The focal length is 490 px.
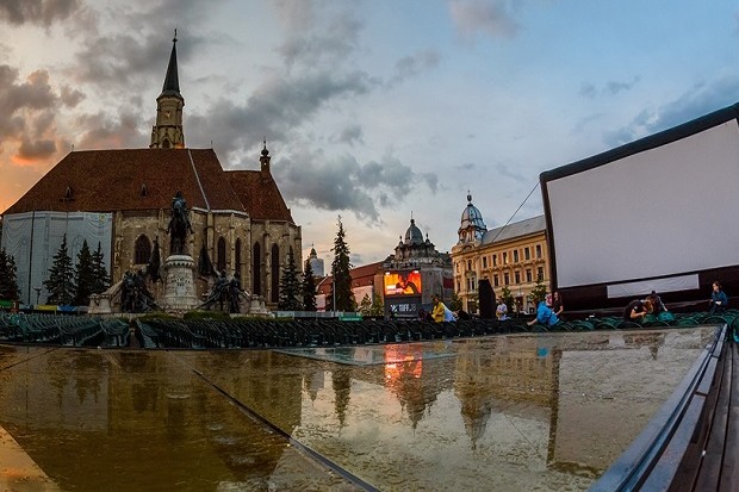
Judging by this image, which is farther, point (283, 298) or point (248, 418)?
point (283, 298)

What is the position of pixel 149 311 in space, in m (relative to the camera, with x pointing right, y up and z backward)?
(-12.01, -3.58, -26.70)

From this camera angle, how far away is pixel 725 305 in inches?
552

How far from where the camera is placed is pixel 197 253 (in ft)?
156

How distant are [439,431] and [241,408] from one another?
1.45m

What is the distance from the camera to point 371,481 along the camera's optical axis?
1.77m

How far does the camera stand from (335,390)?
157 inches

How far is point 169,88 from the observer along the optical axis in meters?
63.4

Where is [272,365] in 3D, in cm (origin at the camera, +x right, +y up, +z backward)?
(-123, -151, -618)

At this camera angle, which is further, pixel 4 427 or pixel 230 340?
pixel 230 340

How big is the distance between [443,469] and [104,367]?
545 centimetres

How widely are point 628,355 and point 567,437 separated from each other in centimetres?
402

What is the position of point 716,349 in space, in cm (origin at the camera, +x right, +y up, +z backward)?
(340, -101, -478)

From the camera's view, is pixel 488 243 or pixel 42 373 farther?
pixel 488 243

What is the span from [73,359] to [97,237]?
4734 cm

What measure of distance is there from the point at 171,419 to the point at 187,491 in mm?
1350

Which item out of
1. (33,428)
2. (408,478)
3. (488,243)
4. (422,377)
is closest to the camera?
(408,478)

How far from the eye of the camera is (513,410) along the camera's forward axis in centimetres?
297

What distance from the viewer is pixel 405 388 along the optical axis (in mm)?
3963

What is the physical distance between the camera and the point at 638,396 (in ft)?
10.6

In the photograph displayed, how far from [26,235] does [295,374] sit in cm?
5432

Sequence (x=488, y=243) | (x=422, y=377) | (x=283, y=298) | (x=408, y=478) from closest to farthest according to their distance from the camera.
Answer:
(x=408, y=478) → (x=422, y=377) → (x=283, y=298) → (x=488, y=243)

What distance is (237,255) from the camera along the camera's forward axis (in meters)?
50.2
